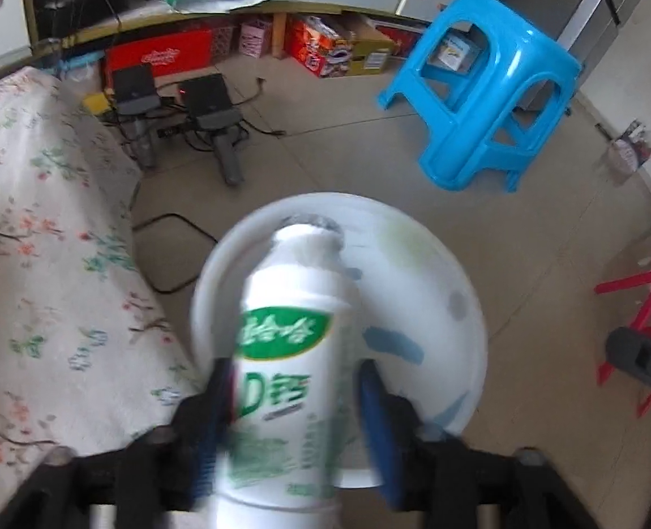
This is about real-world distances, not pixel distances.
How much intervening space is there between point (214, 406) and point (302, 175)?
0.634 meters

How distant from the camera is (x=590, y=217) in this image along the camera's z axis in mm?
1112

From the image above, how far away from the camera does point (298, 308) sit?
101mm

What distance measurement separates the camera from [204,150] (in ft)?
2.100

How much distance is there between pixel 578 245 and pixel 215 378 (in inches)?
49.09

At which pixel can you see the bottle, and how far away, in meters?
(287, 396), 0.090 meters

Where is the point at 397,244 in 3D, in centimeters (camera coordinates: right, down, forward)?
(5.5, -1.6, 26.3)

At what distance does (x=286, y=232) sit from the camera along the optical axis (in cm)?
12.5

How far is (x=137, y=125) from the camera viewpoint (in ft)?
1.739

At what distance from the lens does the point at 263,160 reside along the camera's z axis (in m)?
0.673

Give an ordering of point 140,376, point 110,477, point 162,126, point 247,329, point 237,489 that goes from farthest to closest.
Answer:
point 162,126 → point 140,376 → point 247,329 → point 237,489 → point 110,477

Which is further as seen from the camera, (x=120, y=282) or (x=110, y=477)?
(x=120, y=282)

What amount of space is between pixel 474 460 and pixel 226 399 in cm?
7.2

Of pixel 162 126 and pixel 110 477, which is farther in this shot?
pixel 162 126

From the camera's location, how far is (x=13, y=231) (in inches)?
5.67

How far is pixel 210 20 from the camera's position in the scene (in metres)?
0.715

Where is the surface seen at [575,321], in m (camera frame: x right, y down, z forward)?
(0.686, 0.141, 0.757)

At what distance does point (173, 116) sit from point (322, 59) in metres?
0.482
